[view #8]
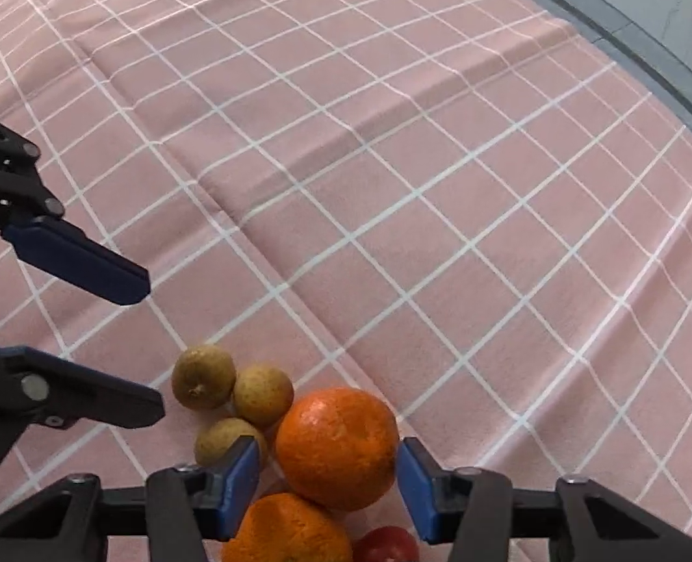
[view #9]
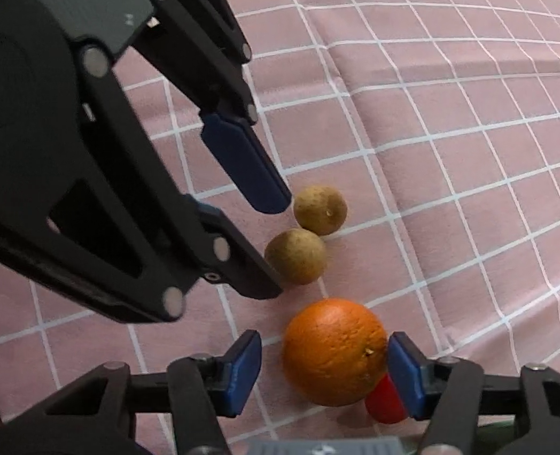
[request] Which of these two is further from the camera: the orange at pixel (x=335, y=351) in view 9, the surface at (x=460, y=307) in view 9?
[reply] surface at (x=460, y=307) in view 9
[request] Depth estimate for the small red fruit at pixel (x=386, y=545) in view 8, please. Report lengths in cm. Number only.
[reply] 15.3
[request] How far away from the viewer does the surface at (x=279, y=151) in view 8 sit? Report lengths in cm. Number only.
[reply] 25.0
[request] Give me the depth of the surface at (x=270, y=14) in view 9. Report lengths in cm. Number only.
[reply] 23.4
